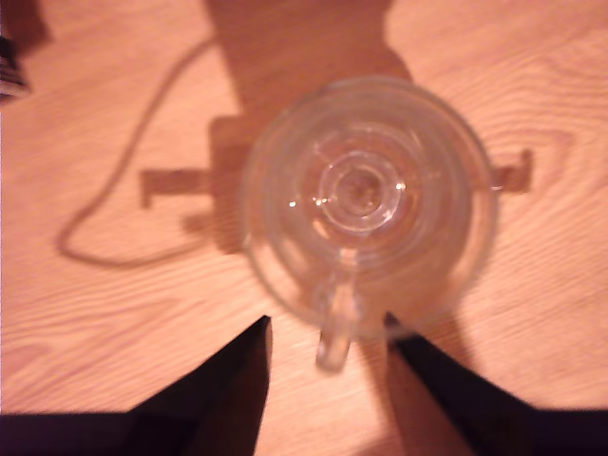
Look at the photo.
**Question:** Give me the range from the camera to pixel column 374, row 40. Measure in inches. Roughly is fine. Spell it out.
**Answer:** eight inches

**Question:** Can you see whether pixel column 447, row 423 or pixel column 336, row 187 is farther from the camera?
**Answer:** pixel column 336, row 187

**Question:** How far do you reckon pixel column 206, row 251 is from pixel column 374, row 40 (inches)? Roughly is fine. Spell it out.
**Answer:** five inches

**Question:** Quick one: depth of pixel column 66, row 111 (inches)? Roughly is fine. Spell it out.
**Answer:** nine inches

